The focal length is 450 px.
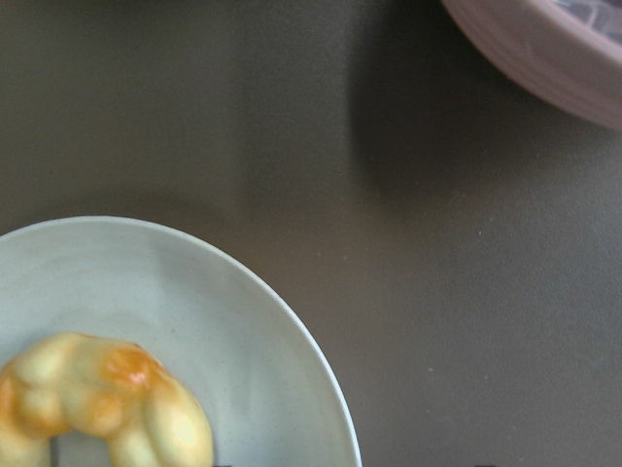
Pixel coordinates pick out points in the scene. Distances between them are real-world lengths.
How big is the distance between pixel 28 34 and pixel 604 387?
285mm

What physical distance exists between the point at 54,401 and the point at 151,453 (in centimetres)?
4.1

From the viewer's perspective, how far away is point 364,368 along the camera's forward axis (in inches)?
7.09

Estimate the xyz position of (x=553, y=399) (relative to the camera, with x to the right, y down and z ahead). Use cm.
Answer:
(9.2, 6.4, 17.2)

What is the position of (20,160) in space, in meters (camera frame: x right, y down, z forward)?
(-0.131, -0.032, 0.201)

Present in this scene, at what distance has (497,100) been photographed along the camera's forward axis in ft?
0.589

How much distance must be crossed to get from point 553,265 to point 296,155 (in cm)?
11.0

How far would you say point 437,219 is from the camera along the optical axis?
0.180m

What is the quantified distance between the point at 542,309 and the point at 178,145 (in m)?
0.163

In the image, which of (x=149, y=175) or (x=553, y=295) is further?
(x=149, y=175)

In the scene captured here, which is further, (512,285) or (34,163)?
(34,163)

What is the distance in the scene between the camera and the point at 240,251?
0.188 meters

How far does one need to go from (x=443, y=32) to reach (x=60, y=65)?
0.550 ft

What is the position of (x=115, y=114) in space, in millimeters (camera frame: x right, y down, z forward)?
(-87, -52, 197)

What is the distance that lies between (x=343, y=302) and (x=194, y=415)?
7.1 cm

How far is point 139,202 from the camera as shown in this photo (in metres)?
0.194

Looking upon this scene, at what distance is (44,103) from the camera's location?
20.1 centimetres

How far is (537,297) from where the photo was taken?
174 mm

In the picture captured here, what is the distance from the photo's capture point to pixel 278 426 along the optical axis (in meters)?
0.179

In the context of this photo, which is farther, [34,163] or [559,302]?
[34,163]

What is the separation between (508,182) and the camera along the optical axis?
177mm
